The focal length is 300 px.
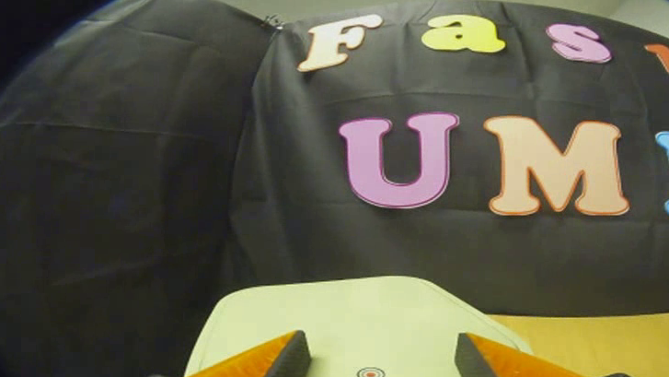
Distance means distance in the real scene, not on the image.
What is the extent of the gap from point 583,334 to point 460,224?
0.49 m

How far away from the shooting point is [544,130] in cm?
53.7

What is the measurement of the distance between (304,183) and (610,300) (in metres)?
0.94

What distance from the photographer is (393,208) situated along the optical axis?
738 millimetres

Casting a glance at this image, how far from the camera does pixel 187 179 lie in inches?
27.49

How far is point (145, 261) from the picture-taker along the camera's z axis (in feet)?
1.86

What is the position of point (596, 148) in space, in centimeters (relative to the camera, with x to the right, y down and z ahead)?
(59.1, -13.9, 46.5)

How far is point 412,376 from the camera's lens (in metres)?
0.12

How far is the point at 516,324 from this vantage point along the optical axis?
1.717 feet

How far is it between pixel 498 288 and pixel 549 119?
50.4 cm

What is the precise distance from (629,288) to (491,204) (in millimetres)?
468

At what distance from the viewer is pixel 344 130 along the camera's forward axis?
785 millimetres

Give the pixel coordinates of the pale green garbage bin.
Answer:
(352, 328)

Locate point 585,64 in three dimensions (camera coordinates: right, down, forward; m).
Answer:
(0.636, -0.430, 0.495)

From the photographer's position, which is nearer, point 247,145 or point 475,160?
point 475,160

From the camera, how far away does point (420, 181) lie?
68.4 cm

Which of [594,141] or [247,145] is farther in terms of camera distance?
[247,145]
